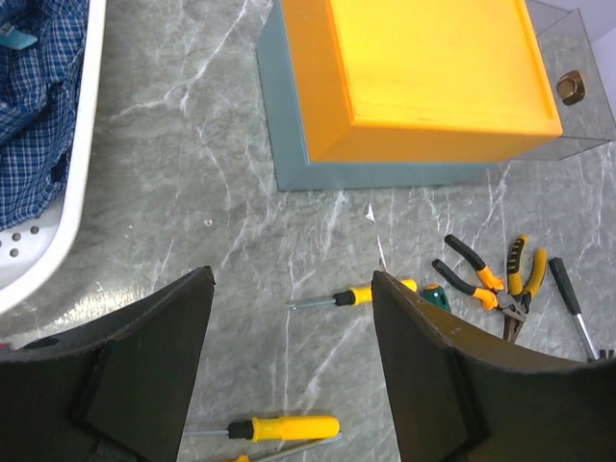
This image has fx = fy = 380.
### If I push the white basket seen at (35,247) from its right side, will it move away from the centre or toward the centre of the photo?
away from the centre

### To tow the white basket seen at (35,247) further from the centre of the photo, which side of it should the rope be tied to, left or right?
left

